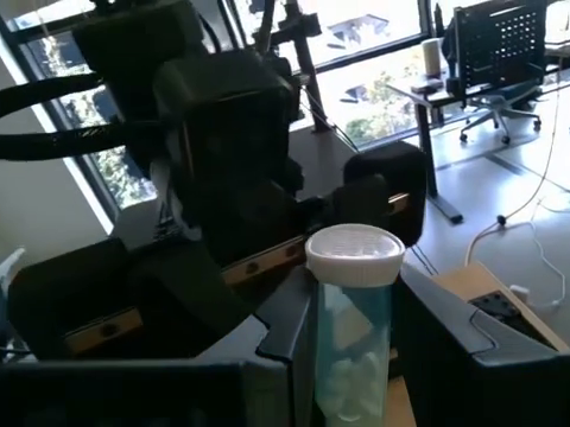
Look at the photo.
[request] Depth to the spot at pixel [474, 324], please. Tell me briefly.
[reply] I'd say 7 cm.
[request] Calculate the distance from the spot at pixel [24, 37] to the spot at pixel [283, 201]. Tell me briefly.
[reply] Roughly 316 cm in a straight line.
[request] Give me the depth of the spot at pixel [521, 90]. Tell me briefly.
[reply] 293 cm or so.
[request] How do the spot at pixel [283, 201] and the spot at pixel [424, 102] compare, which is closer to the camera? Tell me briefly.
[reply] the spot at pixel [283, 201]
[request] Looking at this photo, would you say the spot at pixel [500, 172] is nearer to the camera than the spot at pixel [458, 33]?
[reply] no
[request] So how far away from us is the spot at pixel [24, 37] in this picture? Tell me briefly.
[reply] About 260 cm from the camera.
